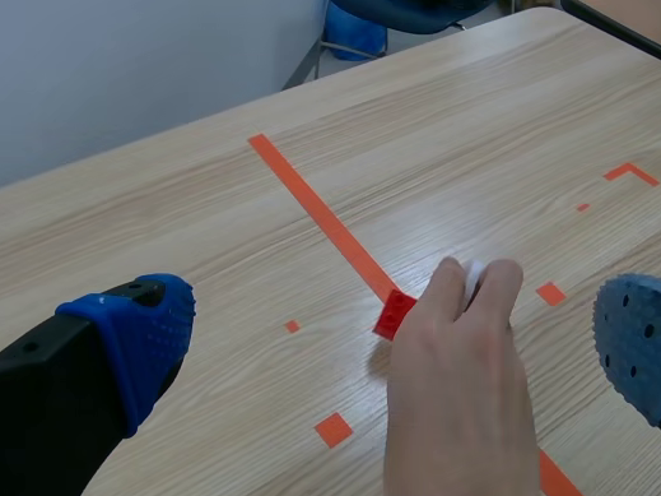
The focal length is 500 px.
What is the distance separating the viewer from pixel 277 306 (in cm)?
40.9

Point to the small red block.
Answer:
[395,314]

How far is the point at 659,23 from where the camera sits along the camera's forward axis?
721mm

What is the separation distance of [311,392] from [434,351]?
0.16 metres

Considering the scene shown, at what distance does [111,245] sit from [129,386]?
0.40 metres

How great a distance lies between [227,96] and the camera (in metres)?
1.44

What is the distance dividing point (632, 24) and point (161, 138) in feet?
2.21

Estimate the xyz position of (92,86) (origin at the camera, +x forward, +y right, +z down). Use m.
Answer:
(0.959, -0.439, -0.298)

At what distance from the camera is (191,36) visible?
3.934 ft

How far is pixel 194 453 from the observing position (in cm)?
33.3

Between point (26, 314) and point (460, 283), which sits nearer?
point (460, 283)

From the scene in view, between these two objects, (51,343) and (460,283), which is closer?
(51,343)

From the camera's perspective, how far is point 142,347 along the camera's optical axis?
0.315 feet

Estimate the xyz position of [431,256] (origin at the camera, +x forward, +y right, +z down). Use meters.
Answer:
(0.441, 0.090, 0.008)

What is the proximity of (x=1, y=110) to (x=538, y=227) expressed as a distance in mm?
802

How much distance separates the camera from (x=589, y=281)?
1.375 ft

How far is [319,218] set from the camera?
1.555ft
